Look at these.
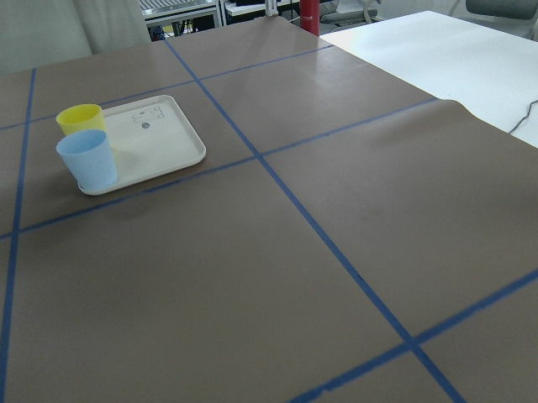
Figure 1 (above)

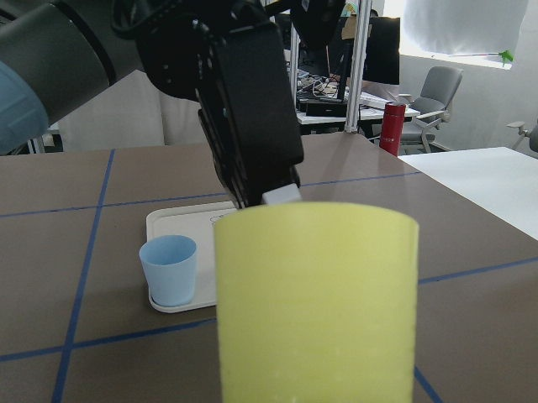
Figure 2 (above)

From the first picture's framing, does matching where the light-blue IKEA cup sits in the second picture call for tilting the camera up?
Yes.

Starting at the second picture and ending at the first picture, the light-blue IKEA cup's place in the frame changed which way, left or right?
Left.

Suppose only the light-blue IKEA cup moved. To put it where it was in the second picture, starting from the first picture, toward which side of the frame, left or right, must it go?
Right.

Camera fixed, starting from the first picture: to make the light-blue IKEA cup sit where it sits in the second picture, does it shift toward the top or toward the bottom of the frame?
Toward the bottom.

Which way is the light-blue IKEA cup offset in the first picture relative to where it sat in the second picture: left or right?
Left.

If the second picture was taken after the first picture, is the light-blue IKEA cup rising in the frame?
No.

